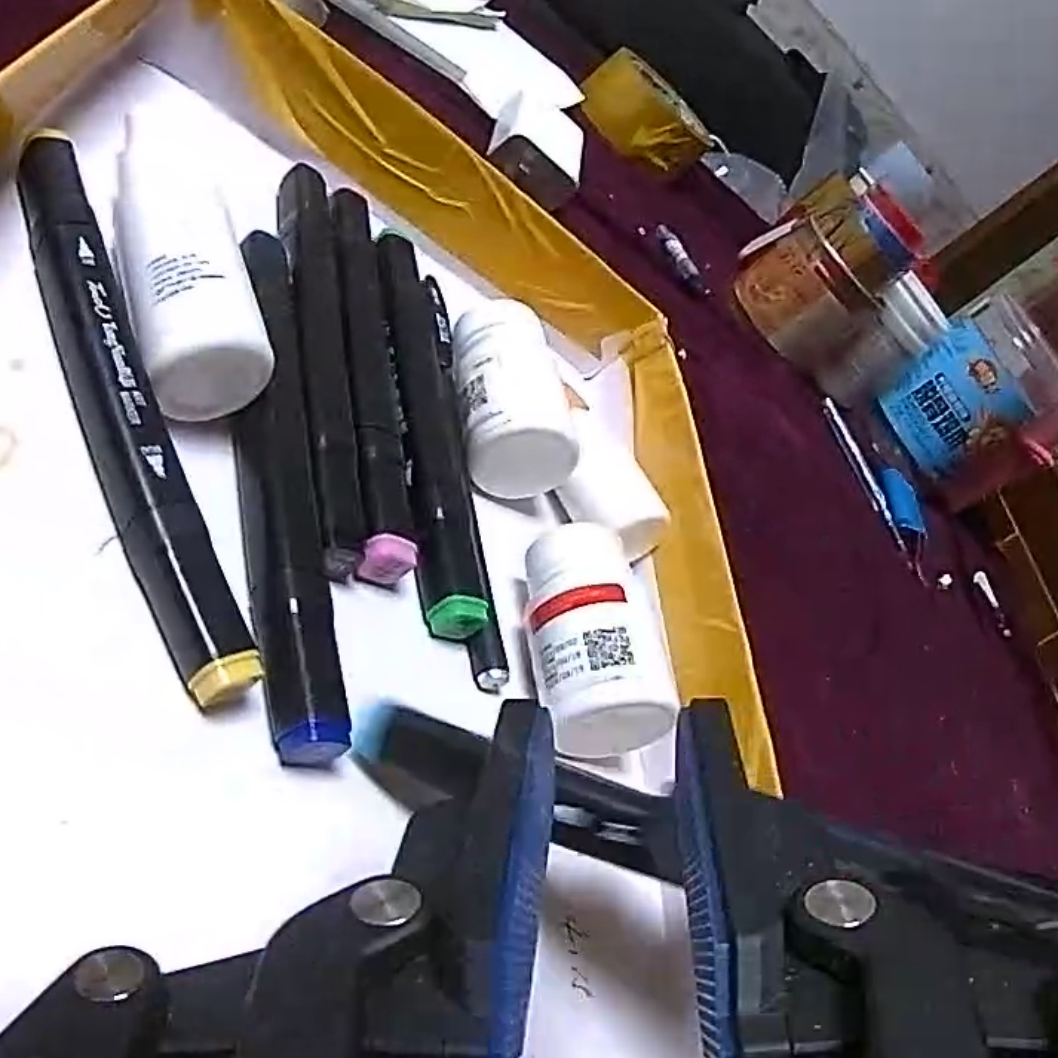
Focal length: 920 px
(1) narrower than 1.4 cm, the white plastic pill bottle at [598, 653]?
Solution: No
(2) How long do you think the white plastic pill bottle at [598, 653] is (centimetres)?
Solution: About 6 cm
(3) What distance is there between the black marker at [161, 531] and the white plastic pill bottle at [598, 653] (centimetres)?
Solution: About 11 cm
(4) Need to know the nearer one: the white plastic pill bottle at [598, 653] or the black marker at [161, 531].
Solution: The black marker
